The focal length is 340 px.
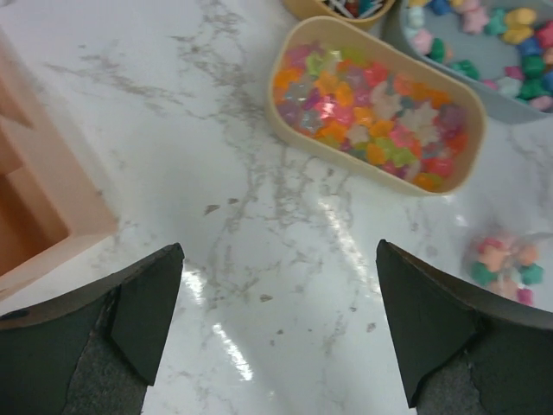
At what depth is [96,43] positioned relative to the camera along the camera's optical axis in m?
0.279

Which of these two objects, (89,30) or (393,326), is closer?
(393,326)

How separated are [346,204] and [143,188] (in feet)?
0.589

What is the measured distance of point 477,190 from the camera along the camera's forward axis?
0.340m

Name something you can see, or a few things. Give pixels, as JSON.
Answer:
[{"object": "cream tray", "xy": [276, 82]}]

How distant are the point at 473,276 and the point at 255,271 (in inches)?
8.25

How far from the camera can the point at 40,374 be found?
6.3cm

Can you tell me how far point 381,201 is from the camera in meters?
0.322

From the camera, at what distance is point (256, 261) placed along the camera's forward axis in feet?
0.985

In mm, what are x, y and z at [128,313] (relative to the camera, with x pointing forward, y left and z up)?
(97, 44, -30)

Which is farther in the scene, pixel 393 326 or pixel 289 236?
pixel 289 236

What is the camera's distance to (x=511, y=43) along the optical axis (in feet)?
1.105

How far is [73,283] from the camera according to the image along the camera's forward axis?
274 millimetres

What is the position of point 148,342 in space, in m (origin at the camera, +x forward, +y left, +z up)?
(0.111, 0.044, -0.044)

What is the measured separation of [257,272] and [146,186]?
0.394 feet

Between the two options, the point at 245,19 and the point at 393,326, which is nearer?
the point at 393,326

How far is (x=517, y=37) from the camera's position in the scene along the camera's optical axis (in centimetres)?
32.9

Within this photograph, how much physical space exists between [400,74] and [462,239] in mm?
172
